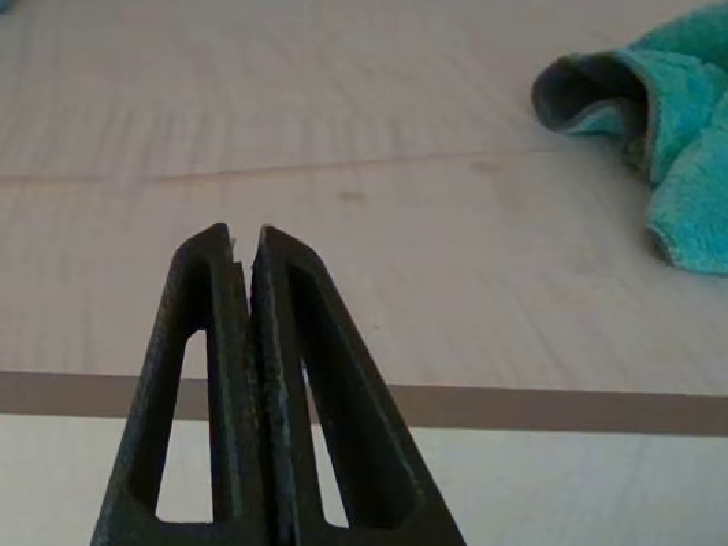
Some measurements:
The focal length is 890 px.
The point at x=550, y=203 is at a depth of 17.0 inches.
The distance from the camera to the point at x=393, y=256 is 14.8 inches.
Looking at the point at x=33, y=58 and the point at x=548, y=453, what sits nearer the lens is the point at x=548, y=453.
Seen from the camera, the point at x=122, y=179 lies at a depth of 15.3 inches.
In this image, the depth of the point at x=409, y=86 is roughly 20.3 inches.
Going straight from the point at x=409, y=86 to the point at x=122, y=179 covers 7.6 inches.
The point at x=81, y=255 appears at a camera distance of 13.5 inches.
